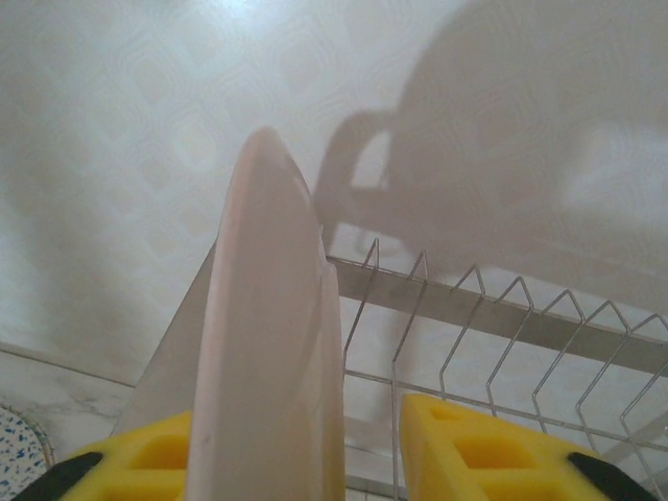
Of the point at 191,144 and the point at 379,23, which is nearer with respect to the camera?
the point at 379,23

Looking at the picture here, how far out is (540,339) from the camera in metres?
0.265

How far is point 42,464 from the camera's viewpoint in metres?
0.420

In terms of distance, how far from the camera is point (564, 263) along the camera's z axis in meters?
0.313

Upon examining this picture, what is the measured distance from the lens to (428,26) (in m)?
0.227

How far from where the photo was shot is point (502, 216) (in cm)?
29.4

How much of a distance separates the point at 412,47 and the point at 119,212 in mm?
268

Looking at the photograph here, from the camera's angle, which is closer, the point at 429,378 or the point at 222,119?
the point at 222,119

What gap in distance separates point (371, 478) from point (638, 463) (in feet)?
0.991

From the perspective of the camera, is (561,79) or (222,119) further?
(222,119)

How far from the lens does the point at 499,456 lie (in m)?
0.071

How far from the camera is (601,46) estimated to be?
221 mm

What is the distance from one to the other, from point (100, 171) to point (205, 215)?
88 mm

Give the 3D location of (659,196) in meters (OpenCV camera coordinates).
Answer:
(0.216, -0.038, 0.269)

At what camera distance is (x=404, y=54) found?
0.779ft

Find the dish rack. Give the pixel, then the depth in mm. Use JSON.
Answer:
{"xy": [502, 313], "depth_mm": 255}

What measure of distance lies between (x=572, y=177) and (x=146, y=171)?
307mm

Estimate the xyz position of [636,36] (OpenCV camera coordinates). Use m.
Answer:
(0.160, -0.115, 0.216)
